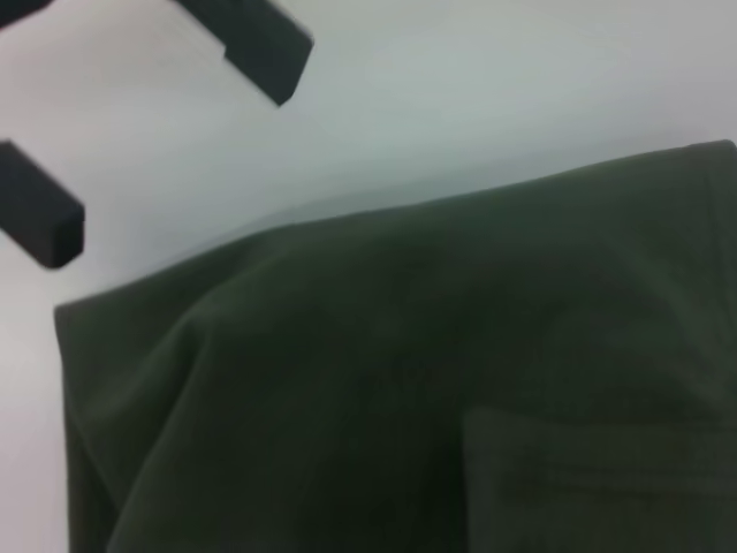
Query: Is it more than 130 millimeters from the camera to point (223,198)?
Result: Yes.
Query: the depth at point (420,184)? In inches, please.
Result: 12.0
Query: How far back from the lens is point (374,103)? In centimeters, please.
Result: 32.6
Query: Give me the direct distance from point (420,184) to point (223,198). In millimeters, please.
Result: 86
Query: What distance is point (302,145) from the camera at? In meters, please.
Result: 0.317
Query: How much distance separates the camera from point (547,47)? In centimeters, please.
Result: 33.8
